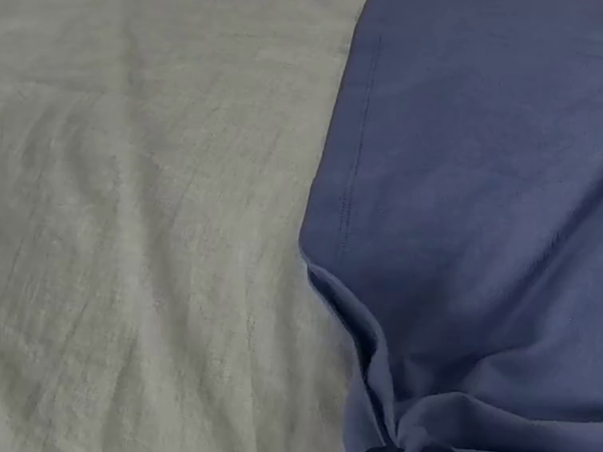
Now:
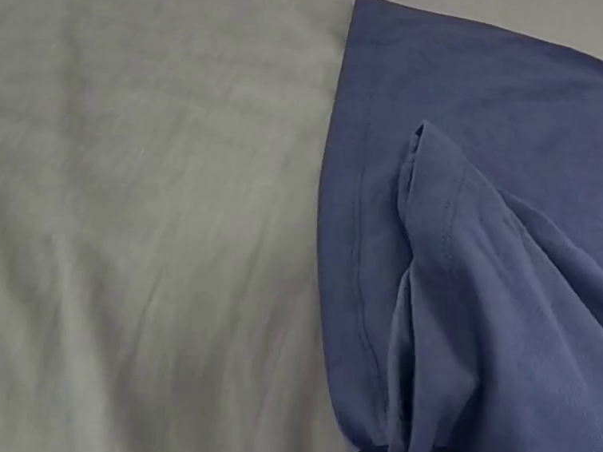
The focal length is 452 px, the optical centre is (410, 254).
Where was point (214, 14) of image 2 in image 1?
[242, 6]
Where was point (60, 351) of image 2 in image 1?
[115, 229]
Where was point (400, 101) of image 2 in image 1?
[391, 47]
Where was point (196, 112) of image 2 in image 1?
[229, 70]
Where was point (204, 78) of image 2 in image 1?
[235, 49]
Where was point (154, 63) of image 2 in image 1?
[196, 43]
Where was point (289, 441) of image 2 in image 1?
[287, 275]
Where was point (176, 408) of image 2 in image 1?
[201, 257]
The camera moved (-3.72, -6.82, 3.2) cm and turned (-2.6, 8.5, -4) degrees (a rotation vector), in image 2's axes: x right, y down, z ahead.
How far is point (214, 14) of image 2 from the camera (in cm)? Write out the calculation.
In image 1: (242, 6)
Lens distortion: too large to triangulate
Depth ≈ 25.2 cm
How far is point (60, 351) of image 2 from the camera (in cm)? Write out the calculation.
In image 1: (115, 229)
Lens distortion: too large to triangulate
Depth ≈ 13.5 cm
